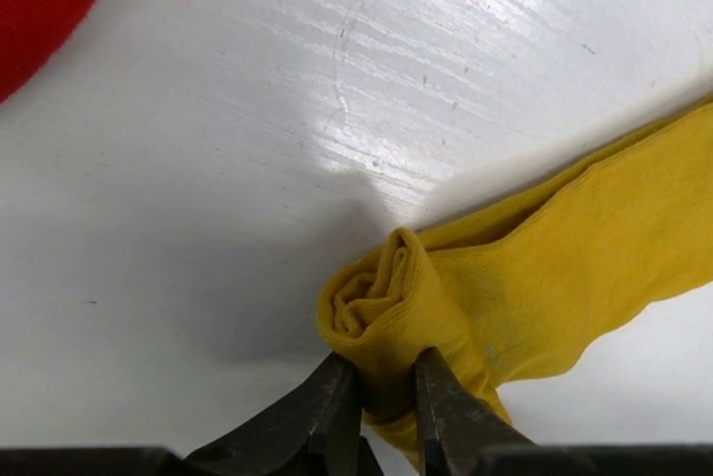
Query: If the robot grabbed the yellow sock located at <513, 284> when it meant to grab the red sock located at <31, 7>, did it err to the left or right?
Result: right
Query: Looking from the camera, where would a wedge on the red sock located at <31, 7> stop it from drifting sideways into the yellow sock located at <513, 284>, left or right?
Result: right
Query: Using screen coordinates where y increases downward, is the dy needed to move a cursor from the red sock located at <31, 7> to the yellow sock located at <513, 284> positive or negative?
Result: positive
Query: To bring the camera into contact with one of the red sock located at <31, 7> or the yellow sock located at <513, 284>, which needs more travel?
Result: the yellow sock
